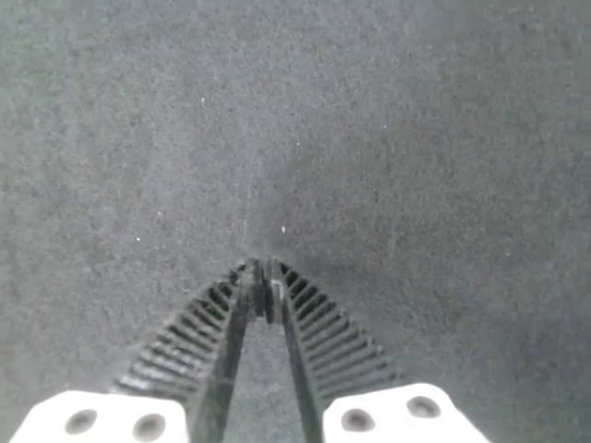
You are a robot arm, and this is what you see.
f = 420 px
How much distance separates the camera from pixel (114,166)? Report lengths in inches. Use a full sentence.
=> Looking through the camera, pixel (114,166) is about 5.4 in away.
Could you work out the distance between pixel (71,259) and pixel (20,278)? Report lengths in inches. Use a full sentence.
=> Pixel (71,259) and pixel (20,278) sit about 0.8 in from each other.
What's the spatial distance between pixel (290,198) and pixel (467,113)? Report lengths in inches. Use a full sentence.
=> distance from pixel (290,198) to pixel (467,113) is roughly 2.3 in
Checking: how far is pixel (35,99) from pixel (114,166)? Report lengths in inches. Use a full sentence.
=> The straight-line distance between pixel (35,99) and pixel (114,166) is 1.3 in.
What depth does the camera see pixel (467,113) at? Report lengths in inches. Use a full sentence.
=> Seen from the camera, pixel (467,113) lies at a depth of 5.0 in.
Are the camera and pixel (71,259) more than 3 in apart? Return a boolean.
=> true
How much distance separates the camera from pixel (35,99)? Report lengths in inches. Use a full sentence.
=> From where the picture was taken, pixel (35,99) is about 5.4 in away.
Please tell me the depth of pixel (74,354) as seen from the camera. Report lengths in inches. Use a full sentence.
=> The photo places pixel (74,354) at a depth of 5.6 in.
